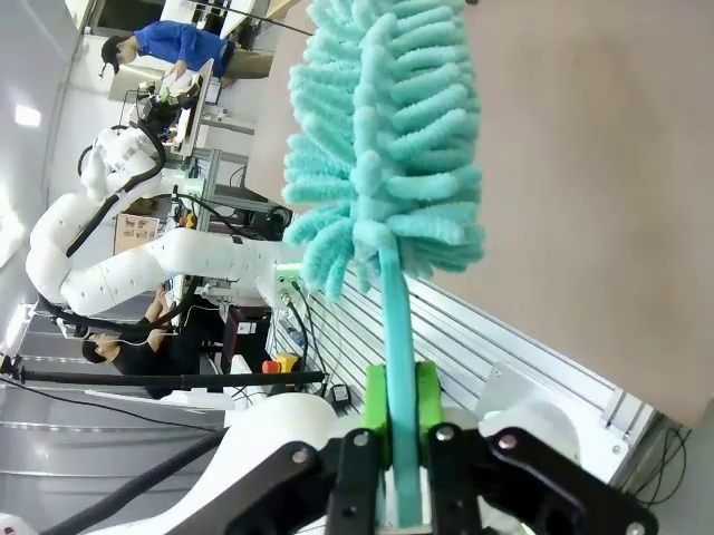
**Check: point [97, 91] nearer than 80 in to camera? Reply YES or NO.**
NO

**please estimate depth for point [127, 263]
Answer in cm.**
84.7 cm

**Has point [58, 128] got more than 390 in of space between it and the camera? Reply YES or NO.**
NO

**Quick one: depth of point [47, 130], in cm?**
397.6 cm

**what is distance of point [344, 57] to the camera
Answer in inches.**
5.6 in

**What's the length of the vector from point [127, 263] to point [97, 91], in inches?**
215.1 in

